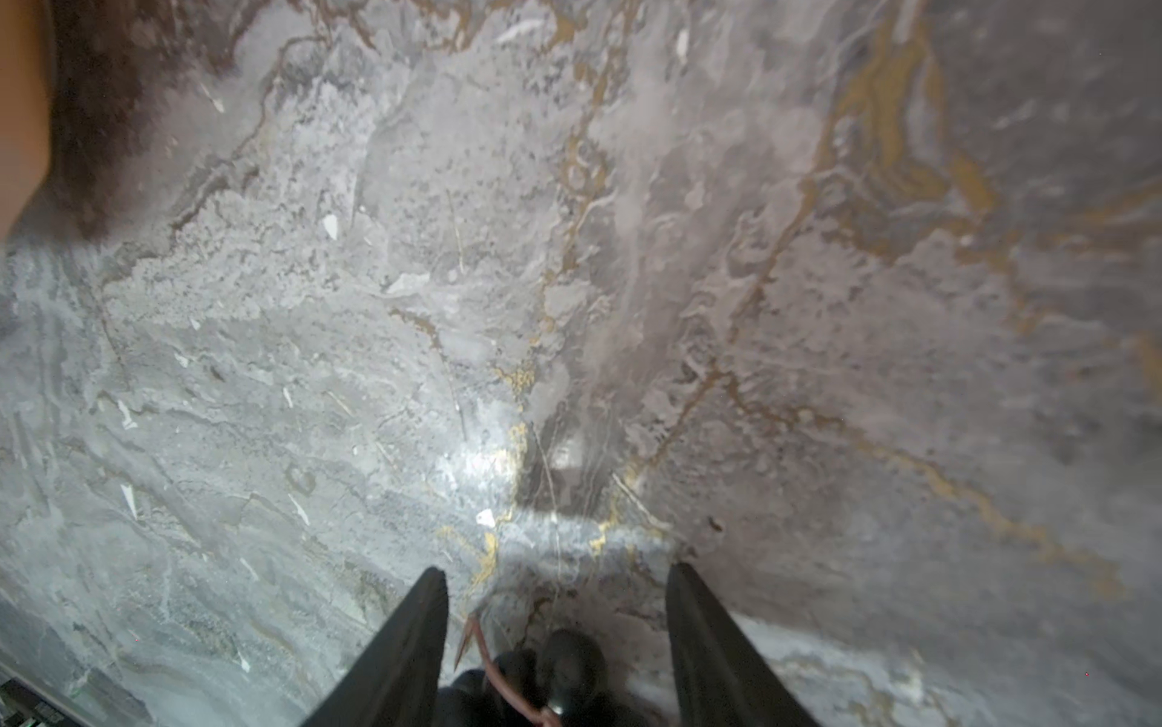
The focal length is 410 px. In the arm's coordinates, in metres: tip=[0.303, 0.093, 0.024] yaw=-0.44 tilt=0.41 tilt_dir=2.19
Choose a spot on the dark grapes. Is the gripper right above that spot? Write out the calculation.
Dark grapes: at (570, 658)
Going straight down, the gripper lands at: (581, 545)
Offset right in the image ≈ 0.003 m
Offset up in the image ≈ -0.016 m
Image right, in the arm's axes = (cos(yaw), sin(yaw)) = (cos(-0.44), sin(-0.44)) = (0.905, -0.426)
Image up, in the arm's axes = (-sin(yaw), cos(yaw)) = (0.426, 0.905)
Move = offset right × image right + offset up × image up = 0.003 × (0.905, -0.426) + (-0.016) × (0.426, 0.905) = (-0.004, -0.016) m
New position = tip + move = (0.303, 0.093) + (-0.004, -0.016) = (0.299, 0.077) m
Distance to move = √((-0.004)² + (-0.016)²) = 0.016 m
Lined up (within 0.02 m)? 0.016 < 0.02, so yes
